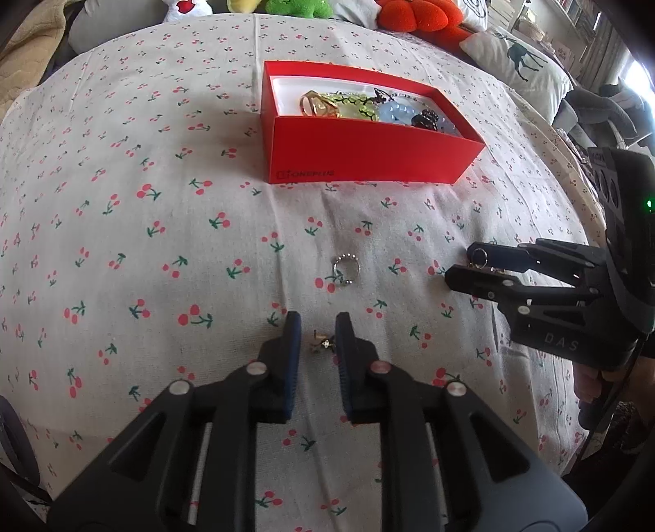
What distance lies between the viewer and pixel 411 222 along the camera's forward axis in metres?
0.171

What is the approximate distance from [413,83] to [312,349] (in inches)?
9.85

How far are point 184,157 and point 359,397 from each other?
17.9 centimetres

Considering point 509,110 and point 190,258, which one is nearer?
point 190,258

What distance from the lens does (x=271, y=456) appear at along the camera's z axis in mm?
86

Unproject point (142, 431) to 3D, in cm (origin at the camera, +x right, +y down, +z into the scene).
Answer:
(-4.4, 4.4, 4.1)

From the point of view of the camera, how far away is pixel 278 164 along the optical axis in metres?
0.153

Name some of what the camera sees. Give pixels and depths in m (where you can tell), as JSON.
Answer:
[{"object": "red box", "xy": [368, 151], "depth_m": 0.158}, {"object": "silver beaded ring", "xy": [346, 269]}, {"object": "small gold earring", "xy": [323, 343], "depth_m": 0.121}, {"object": "deer-print pillow", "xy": [520, 61]}]

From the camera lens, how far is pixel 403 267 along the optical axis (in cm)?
15.3

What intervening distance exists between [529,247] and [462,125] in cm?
12.5

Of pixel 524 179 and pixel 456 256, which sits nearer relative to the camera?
pixel 456 256

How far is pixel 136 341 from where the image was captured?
100 mm

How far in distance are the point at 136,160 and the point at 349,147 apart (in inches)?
6.16

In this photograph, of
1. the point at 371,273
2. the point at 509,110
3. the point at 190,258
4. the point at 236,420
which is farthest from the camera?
the point at 509,110

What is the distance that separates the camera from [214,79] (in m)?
0.208

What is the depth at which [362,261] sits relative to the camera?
150mm

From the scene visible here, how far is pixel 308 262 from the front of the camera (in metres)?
0.142

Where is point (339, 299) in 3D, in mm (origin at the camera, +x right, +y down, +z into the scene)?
(13, 23, 135)
